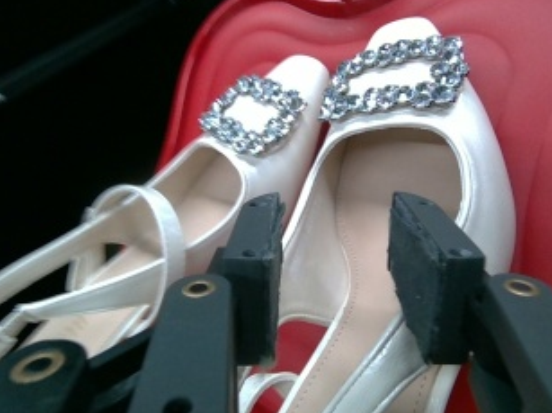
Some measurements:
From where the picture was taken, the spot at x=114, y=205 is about 206 mm away.
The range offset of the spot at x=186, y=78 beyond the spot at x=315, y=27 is 59 mm.
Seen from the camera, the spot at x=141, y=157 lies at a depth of 1177 mm.
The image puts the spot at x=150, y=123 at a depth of 1170 mm.
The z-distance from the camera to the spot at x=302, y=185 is 194 mm.
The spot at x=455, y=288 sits 76 mm from the camera.
